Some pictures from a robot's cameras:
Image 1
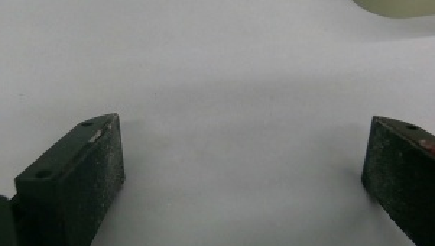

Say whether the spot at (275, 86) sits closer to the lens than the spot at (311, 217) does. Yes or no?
No
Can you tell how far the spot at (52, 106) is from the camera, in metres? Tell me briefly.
It's about 0.114 m away.
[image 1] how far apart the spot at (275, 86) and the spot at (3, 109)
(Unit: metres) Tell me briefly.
Roughly 0.101 m in a straight line.
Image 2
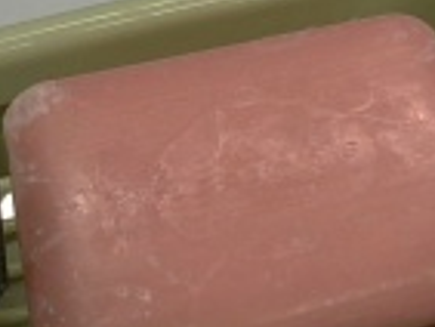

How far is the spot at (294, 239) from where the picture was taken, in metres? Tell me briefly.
That's 0.100 m.
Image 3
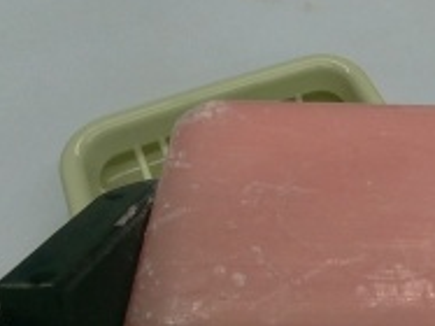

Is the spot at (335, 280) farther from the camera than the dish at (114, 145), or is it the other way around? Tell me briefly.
The dish at (114, 145) sits farther back.
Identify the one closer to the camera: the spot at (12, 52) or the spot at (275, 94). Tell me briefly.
The spot at (275, 94) is in front.
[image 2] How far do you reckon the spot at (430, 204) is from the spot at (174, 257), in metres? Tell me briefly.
Best guess: 0.040 m.
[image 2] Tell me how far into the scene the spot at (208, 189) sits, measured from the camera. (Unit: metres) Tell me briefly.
Close to 0.102 m.
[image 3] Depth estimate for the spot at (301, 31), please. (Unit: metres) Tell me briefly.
Its depth is about 0.264 m.
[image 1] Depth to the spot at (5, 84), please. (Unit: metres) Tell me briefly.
Roughly 0.118 m from the viewpoint.
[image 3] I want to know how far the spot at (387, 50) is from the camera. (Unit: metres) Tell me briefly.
I'd estimate 0.251 m.
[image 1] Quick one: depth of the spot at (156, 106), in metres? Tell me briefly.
0.114 m, roughly.
